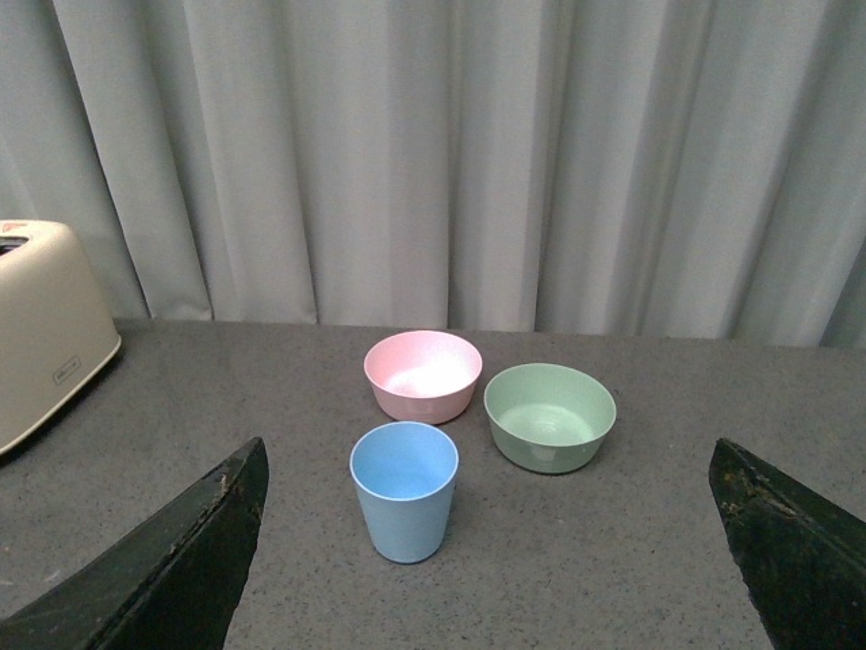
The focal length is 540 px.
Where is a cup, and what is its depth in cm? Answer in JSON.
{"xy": [403, 463], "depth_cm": 42.9}
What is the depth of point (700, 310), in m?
0.693
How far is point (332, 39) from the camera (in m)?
0.532
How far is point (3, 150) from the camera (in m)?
0.601
